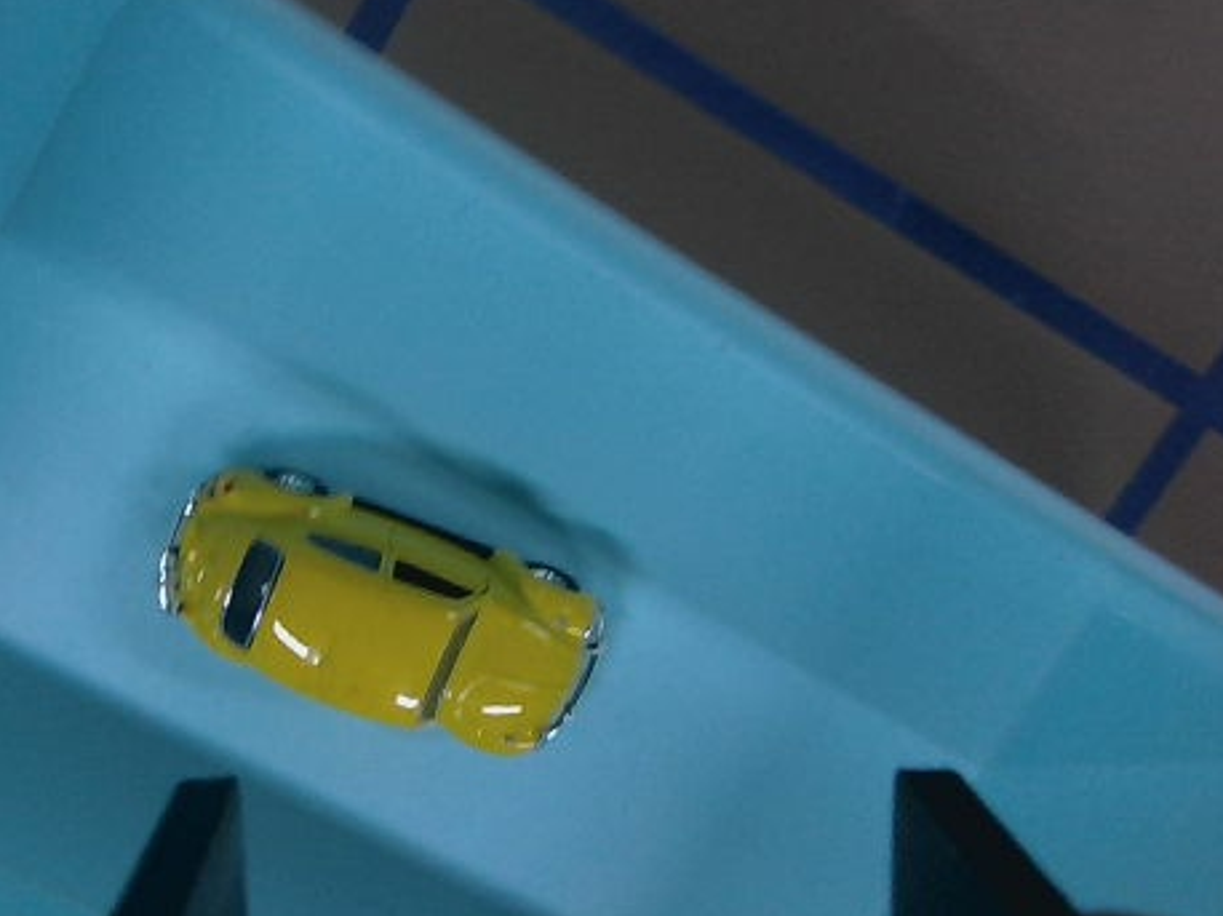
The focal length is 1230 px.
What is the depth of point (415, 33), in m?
0.297
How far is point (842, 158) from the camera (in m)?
0.311
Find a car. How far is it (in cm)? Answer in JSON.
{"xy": [407, 623], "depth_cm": 28.9}
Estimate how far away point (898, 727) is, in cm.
34.0
